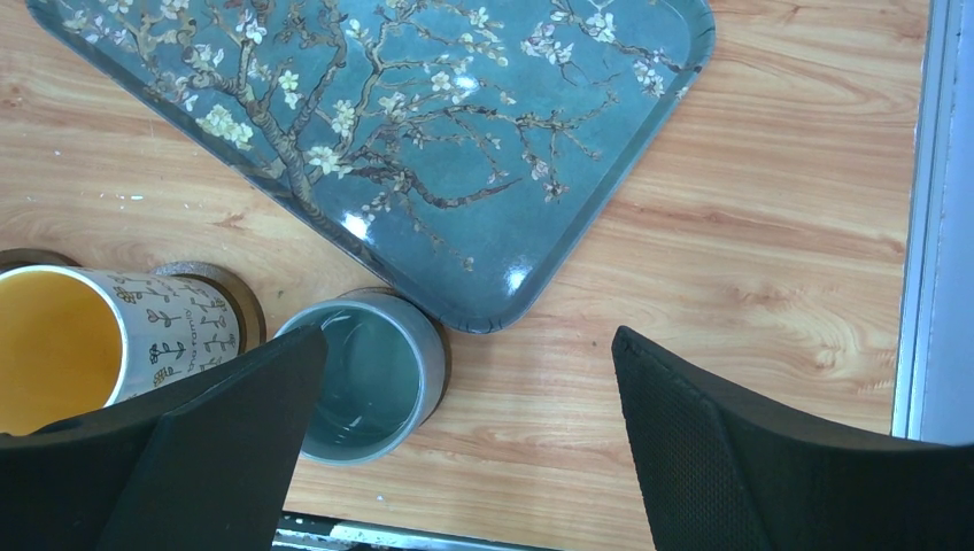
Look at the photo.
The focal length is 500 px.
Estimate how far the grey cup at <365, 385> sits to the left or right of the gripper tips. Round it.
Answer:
Left: 8 centimeters.
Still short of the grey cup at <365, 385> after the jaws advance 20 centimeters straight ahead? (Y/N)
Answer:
N.
